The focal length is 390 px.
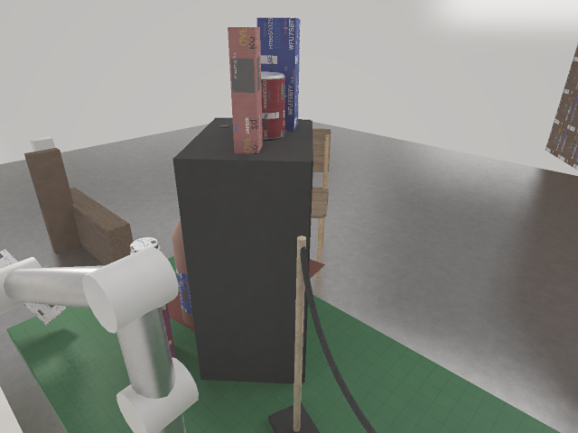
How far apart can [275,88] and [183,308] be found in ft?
1.875

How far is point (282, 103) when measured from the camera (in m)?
0.684

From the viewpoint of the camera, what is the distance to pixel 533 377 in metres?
1.765

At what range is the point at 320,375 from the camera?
82.4 cm

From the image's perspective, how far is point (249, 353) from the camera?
2.528 feet

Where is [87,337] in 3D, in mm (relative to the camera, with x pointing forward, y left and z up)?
(916, 475, -286)

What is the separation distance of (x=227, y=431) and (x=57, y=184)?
2368 mm

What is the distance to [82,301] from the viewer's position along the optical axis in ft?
1.683

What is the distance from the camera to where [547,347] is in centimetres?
193.1

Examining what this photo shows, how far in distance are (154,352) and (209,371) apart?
33.1 centimetres

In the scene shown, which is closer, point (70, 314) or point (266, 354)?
point (266, 354)

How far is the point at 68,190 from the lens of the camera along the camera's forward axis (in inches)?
101.97

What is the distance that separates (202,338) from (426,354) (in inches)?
57.54

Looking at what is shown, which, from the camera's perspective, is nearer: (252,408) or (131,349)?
(131,349)

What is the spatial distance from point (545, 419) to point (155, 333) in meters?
1.756

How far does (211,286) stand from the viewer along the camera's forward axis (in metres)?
0.703

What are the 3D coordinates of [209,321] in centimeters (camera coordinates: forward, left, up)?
(74.0, 15.2, -20.0)

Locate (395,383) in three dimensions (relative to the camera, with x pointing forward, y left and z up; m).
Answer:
(0.807, -0.220, -0.347)

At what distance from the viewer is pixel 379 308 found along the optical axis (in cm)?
219.1

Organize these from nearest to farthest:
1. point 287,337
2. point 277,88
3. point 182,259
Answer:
point 277,88, point 287,337, point 182,259

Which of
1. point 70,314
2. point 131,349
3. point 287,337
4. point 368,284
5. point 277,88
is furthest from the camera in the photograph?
point 368,284

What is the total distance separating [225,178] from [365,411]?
1.701 ft

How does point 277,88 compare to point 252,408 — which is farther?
point 252,408
